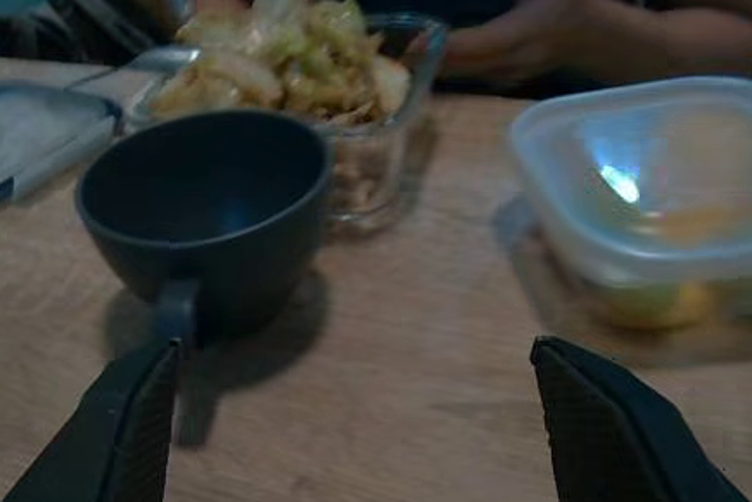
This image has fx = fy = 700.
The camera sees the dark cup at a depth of 23.1 centimetres.
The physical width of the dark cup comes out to 9.3 centimetres.
